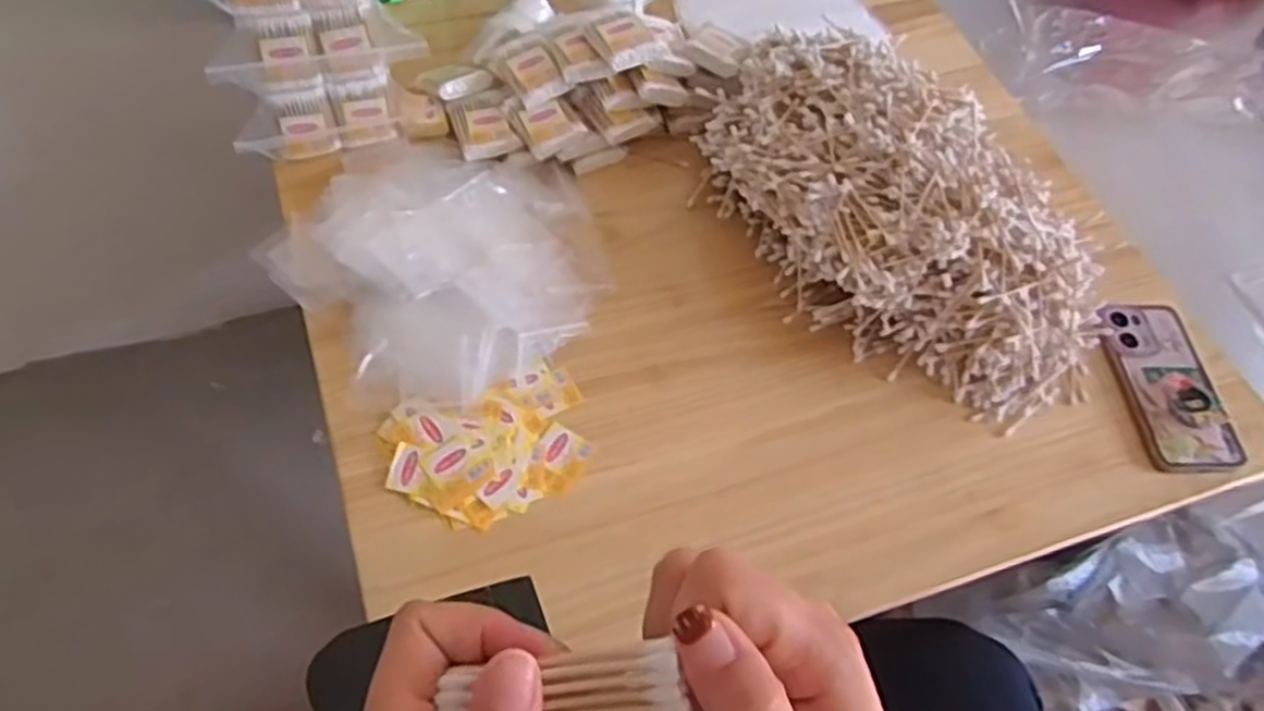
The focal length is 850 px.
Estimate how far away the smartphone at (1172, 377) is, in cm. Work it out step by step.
Edge pixels: (1128, 304), (1206, 473)
True size parallel to the image plane ≈ 15.8 cm
Size in pixels = √((1206 − 1128)² + (473 − 304)²) = 186 px
Distance from the camera = focal length × true size / size in pixels = 850 × 15.8 / 186 = 72.2 cm
